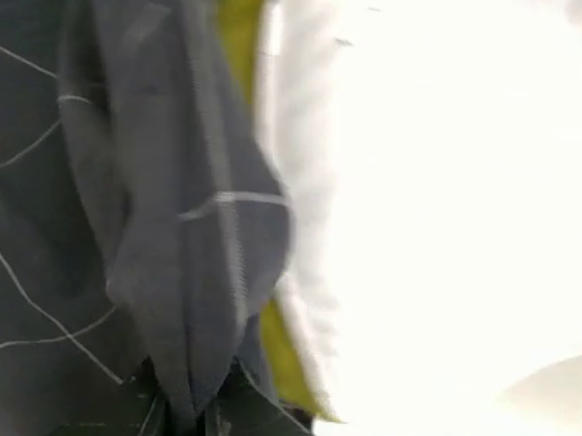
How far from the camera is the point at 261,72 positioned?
0.175m

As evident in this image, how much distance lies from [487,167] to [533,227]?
2.5 centimetres

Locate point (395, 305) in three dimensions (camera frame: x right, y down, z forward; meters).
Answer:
(0.032, 0.027, 0.188)

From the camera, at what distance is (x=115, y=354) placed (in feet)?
0.880

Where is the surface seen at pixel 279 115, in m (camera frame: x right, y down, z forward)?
(-0.004, -0.029, 0.175)

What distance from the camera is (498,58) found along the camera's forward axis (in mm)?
219

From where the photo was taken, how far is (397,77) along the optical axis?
0.198 metres

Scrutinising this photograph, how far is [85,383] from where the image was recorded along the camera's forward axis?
0.264 meters

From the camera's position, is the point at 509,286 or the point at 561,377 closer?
the point at 509,286

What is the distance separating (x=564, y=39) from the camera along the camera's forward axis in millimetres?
228

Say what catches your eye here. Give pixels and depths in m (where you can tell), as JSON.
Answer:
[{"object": "pillowcase", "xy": [181, 276]}, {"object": "pillow", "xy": [457, 138], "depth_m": 0.205}]

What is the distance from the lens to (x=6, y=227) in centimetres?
28.2

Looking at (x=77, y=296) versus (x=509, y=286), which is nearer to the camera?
(x=509, y=286)

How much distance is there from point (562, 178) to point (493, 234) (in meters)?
0.032

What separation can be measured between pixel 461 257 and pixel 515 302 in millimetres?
26

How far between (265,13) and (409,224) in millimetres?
76

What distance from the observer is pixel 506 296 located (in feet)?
0.666

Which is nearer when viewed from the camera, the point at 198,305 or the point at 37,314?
the point at 198,305
